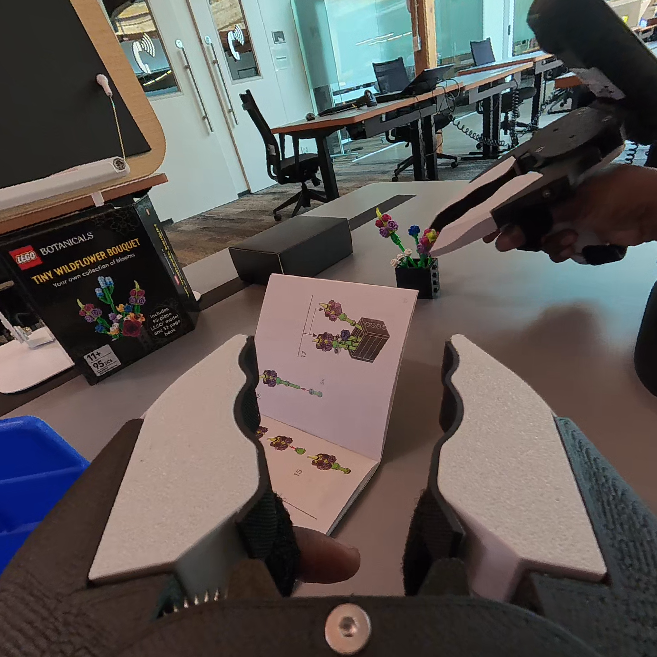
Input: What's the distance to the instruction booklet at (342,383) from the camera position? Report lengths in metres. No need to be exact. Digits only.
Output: 0.2
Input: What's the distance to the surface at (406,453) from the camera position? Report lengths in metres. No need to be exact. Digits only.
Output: 0.2
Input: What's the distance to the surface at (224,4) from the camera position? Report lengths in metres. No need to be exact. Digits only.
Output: 4.7
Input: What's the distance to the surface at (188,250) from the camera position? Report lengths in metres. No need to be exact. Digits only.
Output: 3.6
